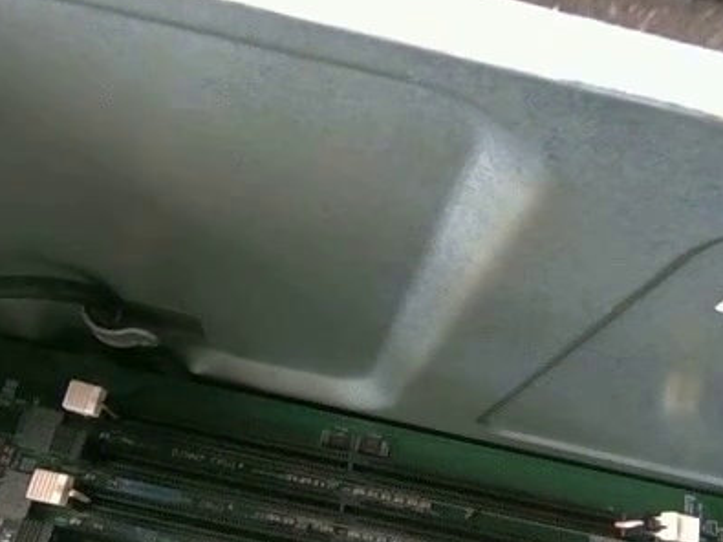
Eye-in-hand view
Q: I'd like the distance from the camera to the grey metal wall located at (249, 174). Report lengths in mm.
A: approximately 98mm
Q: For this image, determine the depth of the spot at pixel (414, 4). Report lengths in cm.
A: approximately 4.8cm
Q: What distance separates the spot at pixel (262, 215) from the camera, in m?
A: approximately 0.109m
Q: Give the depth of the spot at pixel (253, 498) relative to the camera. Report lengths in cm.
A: approximately 17.3cm
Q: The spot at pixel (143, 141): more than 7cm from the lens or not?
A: yes
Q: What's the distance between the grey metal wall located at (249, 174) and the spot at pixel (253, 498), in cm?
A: approximately 10.1cm
